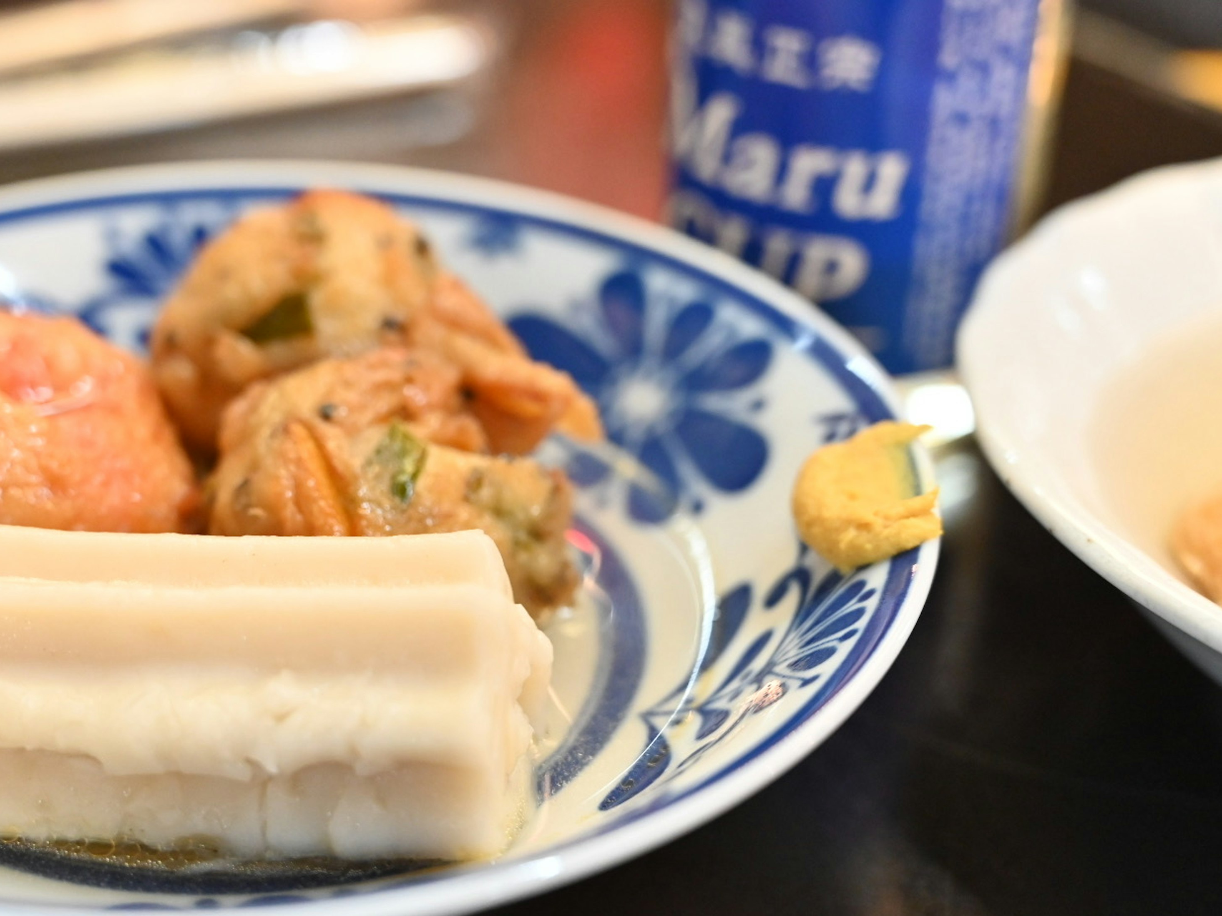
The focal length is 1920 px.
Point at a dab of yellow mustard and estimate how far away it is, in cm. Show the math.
Pixel: (866, 498)
Endpoints: (809, 546), (931, 427)
Size in pixels = sqrt((931 - 809)^2 + (546 - 427)^2) = 170 px
Physical size: about 2.3 cm
Depth = focal length * physical size / size in pixels = 1920 * 2.3 / 170 = 26.0 cm
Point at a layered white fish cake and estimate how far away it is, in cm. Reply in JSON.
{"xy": [204, 693], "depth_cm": 22.9}
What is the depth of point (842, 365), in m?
0.295
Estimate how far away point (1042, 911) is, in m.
0.246
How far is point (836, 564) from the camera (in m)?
0.262
